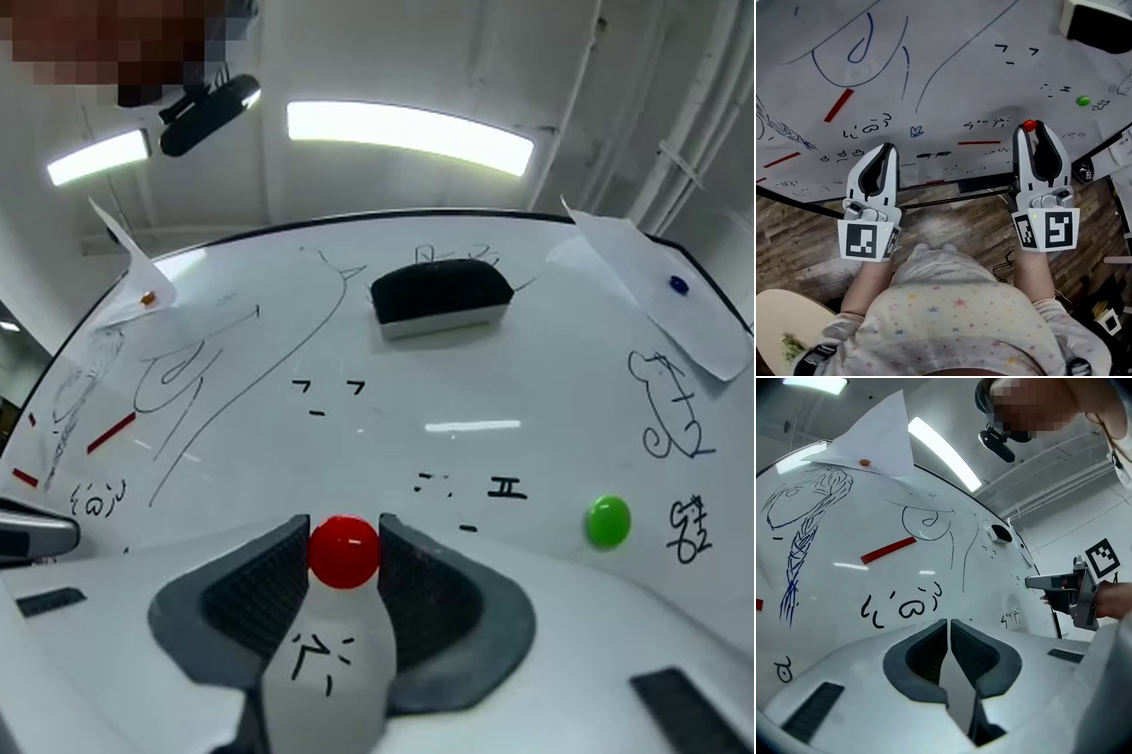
the surface at (142, 186) vs the small round red magnet at (345, 552) closest: small round red magnet at (345, 552)
Euclidean the whiteboard at (489, 408)–the small round red magnet at (345, 552) (centimetres): 13.3
the black eraser at (441, 294) distance from lens (centimetres): 21.0
the black eraser at (441, 294)–the surface at (143, 203) distance (centimetres): 358.1
the surface at (143, 203) camera distance (centimetres): 194.7
